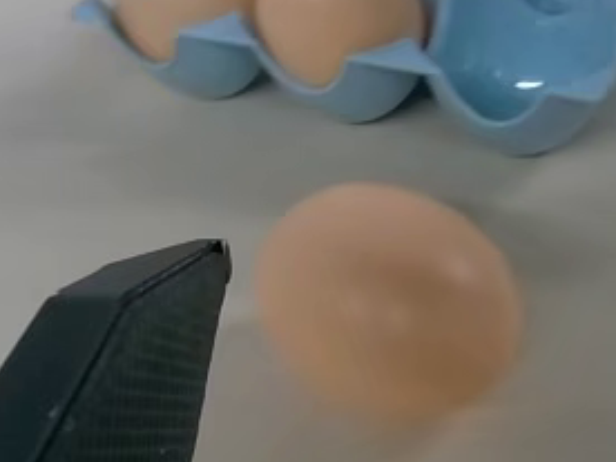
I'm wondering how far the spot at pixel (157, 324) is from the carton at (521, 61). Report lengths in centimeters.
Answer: Roughly 16.7 centimeters in a straight line.
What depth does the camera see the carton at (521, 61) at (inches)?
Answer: It's about 8.9 inches away.
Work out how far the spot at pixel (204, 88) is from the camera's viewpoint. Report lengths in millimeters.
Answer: It's 249 millimeters away.
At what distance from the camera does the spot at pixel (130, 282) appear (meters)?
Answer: It's 0.085 meters away.
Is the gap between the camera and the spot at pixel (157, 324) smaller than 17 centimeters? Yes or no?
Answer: Yes
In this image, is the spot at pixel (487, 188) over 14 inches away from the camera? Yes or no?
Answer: No
